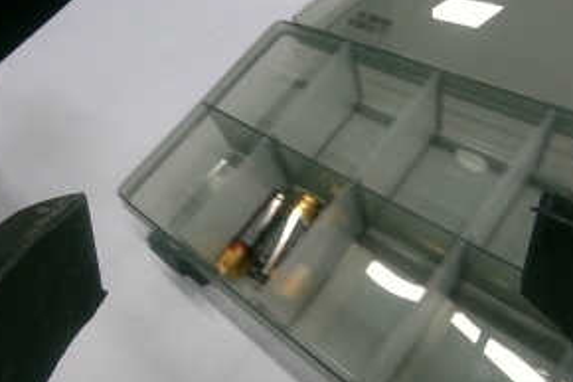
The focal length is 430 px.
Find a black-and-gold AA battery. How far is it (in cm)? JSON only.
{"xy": [291, 226], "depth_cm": 20.9}
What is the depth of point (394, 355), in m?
0.150
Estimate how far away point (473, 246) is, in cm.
14.5
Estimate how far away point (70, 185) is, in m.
0.283
